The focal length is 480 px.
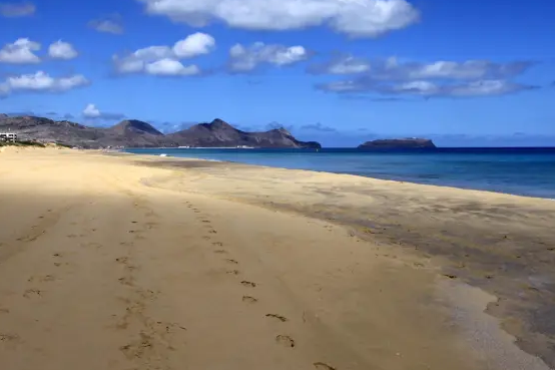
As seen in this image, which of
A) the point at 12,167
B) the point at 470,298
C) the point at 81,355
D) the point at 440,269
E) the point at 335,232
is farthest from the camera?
the point at 12,167

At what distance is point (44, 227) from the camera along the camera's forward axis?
8.80m

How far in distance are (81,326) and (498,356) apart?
3.95 metres

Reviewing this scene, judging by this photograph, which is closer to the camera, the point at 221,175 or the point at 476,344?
the point at 476,344

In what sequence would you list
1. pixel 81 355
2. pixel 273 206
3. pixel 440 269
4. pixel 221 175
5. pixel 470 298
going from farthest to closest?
pixel 221 175 → pixel 273 206 → pixel 440 269 → pixel 470 298 → pixel 81 355

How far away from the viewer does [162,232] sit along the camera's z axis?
9030 millimetres

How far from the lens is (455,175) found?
36.1 metres

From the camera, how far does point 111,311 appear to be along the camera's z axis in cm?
498

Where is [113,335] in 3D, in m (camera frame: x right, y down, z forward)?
(-1.48, 1.35, 4.41)

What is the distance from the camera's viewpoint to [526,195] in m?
22.4

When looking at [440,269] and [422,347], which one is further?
[440,269]

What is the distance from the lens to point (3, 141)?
76288mm

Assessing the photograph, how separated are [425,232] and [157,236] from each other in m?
5.94

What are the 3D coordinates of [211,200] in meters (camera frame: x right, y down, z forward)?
(-2.03, 0.45, 14.85)

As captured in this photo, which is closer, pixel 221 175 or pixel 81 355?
pixel 81 355

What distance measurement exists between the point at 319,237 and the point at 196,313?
4.77 m

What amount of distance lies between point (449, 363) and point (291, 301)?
6.28ft

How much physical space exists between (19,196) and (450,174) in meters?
31.9

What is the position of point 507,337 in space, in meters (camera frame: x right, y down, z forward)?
(2.41, 1.59, 5.18)

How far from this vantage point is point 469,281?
7.16 meters

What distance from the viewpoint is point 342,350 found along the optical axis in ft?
14.9

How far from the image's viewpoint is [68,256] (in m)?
6.95

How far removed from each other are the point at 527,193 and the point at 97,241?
21870 mm
